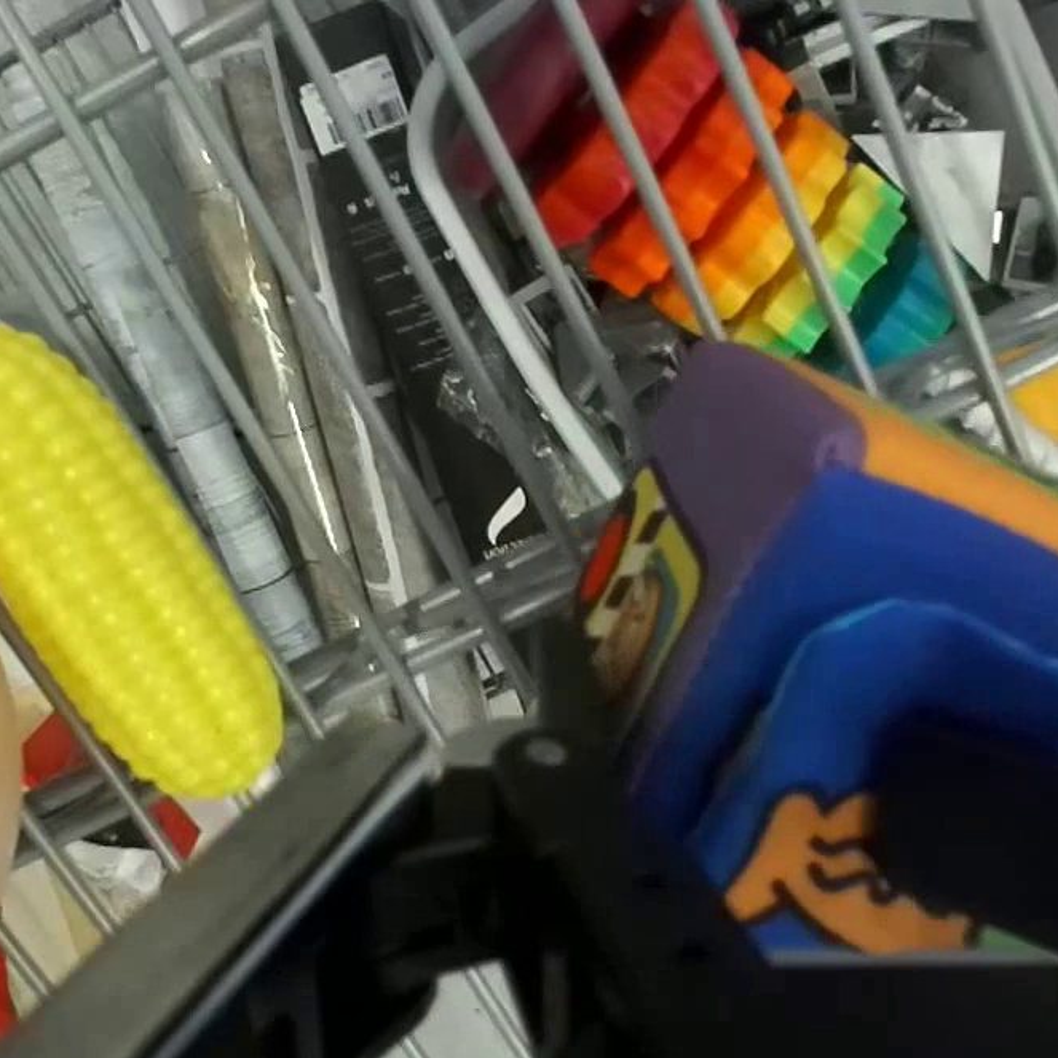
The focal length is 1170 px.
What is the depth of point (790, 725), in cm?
12.9
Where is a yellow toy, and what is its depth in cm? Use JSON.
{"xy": [91, 560], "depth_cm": 18.8}
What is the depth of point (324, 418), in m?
0.753
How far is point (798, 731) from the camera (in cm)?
12.9
